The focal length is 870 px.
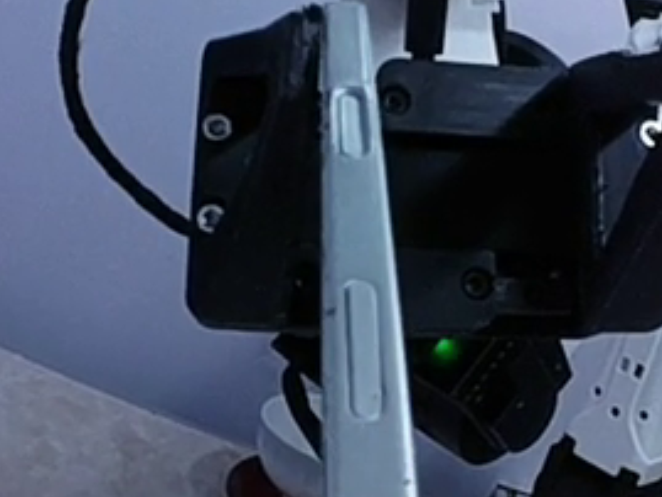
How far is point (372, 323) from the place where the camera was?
0.082 metres

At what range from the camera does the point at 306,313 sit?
0.203 metres

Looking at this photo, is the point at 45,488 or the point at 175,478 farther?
the point at 175,478

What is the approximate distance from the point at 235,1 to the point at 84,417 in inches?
15.02

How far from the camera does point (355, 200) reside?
0.097 meters

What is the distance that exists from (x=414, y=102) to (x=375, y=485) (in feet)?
0.502

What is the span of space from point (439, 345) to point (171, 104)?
515 mm

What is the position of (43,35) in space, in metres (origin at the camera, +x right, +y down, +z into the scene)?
(-0.278, -0.201, 0.788)

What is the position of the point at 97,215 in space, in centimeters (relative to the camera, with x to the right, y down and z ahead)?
(-22.2, -3.0, 80.9)

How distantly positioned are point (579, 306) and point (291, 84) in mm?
89

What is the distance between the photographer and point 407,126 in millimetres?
208

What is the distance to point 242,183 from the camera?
20.6cm

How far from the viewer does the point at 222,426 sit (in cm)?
82.0

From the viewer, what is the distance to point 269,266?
20.4 centimetres

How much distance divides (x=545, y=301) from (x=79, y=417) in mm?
557

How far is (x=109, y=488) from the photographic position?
604 mm

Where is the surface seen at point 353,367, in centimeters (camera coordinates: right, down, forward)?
(0.2, 1.1, 7.7)

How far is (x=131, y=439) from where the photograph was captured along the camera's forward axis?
68.0 cm

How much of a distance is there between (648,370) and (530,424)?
0.652 ft
